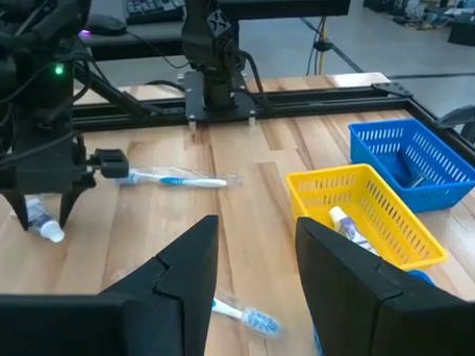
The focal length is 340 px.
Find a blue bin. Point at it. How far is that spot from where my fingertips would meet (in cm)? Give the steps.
Where the fingertips would meet: at (265, 228), depth ≈ 10.9 cm
Blue bin: at (428, 174), depth ≈ 48.1 cm
Ahead = object depth - fingertip depth = 48.1 - 10.9 = 37.2 cm
Right of the fingertips ≈ 27.0 cm
Down from the fingertips ≈ -1.4 cm
Straight-line distance = sqrt(ahead^2 + right^2 + down^2) = sqrt(37.2^2 + 27.0^2 + (-1.4)^2) = 46.0 cm
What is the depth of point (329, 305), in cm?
7.9
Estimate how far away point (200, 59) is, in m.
0.54
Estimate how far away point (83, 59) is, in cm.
35.1
